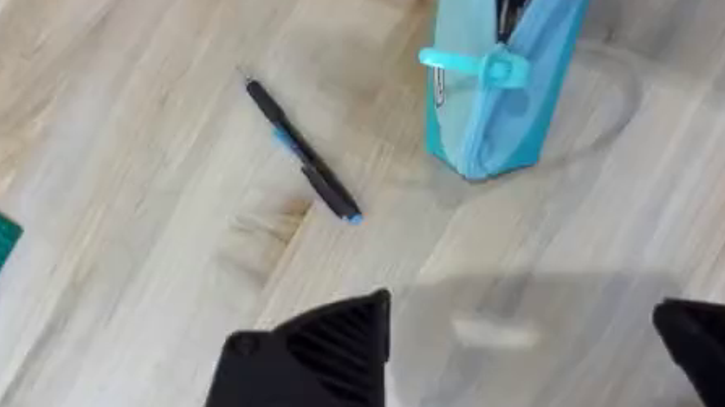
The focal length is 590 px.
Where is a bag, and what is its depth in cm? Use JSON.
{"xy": [511, 7], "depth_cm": 32.3}
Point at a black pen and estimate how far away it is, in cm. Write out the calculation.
Position in the image: (317, 171)
Edges: (245, 83), (357, 223)
Size in the image = √((357 − 245)² + (223 − 83)²) = 179 px
Physical size ≈ 13.4 cm
Depth = focal length × physical size / size in the image = 590 × 13.4 / 179 = 44.2 cm
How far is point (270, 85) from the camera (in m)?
0.437
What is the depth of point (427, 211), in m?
0.407
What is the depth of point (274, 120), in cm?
42.5
